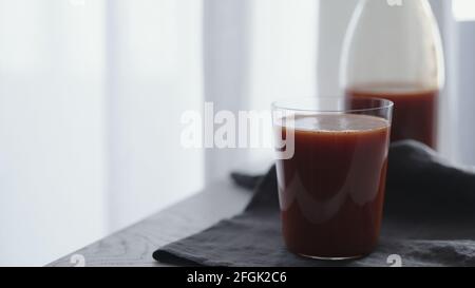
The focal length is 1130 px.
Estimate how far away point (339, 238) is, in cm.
75.8
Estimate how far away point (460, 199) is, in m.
0.842
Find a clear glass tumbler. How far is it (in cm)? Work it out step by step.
Pixel: (331, 173)
Endpoints: (329, 257), (334, 97)
Apparent span = √((334 − 329)² + (257 − 97)²) = 160 px
Physical span ≈ 10.8 cm
Distance = focal length × physical span / apparent span = 1130 × 10.8 / 160 = 76.3 cm
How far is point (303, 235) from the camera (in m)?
0.765
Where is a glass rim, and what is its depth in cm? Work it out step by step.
Pixel: (337, 98)
Endpoints: (271, 104), (394, 104)
Apparent span = 394 − 271 = 123 px
Physical span ≈ 8.7 cm
Distance = focal length × physical span / apparent span = 1130 × 8.7 / 123 = 79.9 cm
